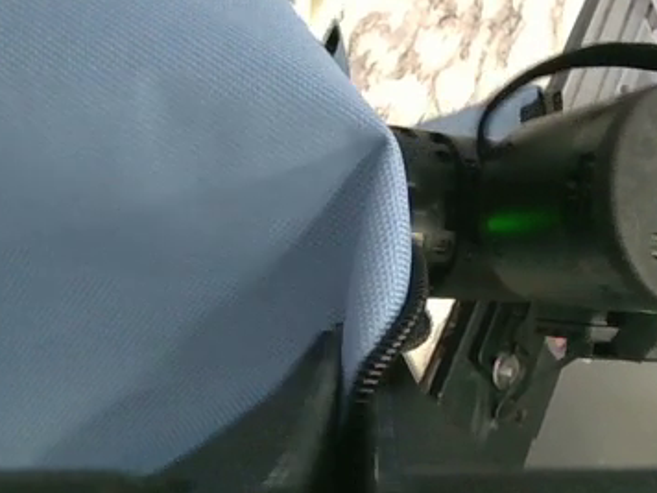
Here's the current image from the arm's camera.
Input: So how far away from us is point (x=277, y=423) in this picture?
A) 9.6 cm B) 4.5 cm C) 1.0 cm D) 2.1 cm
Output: A
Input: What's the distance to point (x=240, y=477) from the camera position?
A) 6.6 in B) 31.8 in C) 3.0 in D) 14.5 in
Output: C
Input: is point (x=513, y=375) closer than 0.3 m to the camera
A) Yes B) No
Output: B
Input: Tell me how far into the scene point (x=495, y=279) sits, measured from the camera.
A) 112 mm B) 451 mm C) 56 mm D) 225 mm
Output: D
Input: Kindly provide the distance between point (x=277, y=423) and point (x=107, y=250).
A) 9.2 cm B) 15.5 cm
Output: A
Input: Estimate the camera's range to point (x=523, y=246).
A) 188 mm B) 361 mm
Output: A
